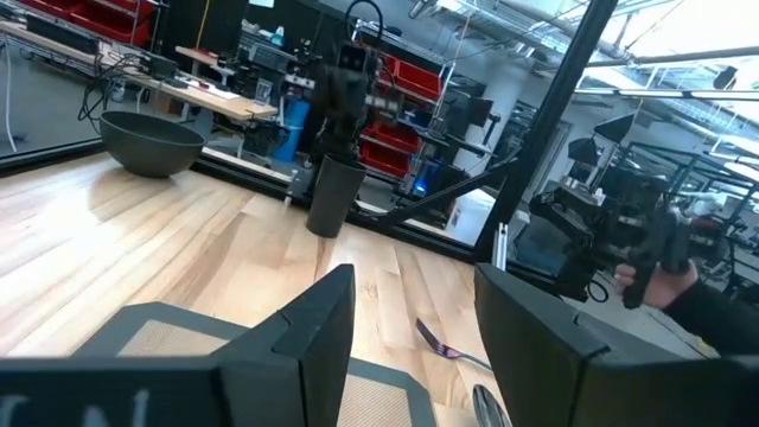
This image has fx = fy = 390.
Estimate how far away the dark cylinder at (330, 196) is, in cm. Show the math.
Physical span ≈ 6.4 cm
Endpoints: (315, 192), (351, 203)
Apparent span = √((351 − 315)² + (203 − 192)²) = 38 px
Distance = focal length × physical span ÷ apparent span = 390 × 6.4 ÷ 38 = 65.7 cm
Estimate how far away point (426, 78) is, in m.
4.418
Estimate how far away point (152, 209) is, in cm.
51.9
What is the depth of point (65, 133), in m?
2.647
